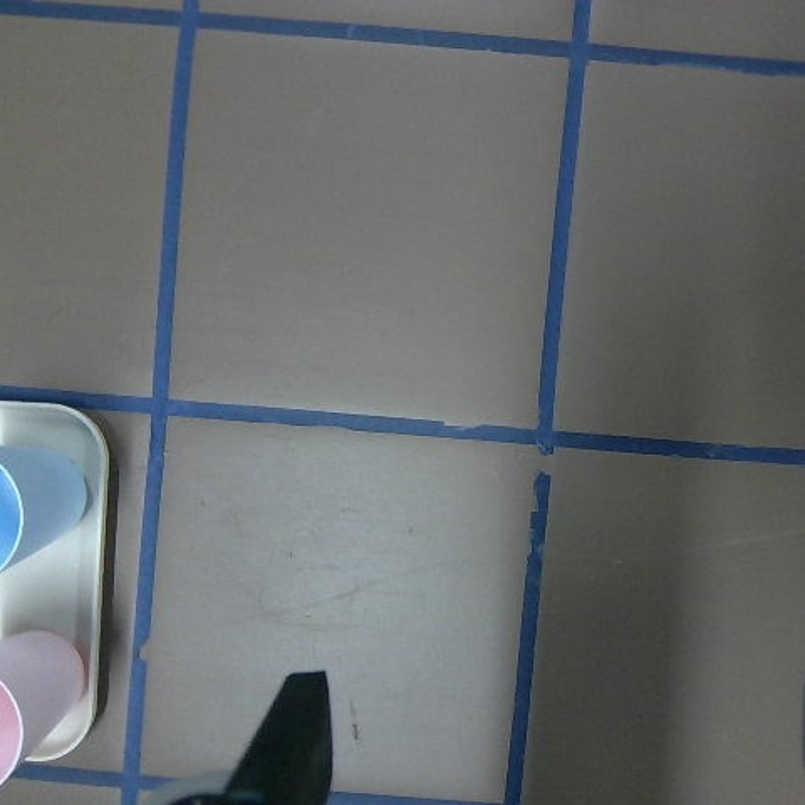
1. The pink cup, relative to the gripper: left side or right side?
left
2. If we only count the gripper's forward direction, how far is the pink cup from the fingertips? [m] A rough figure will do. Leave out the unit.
0.25
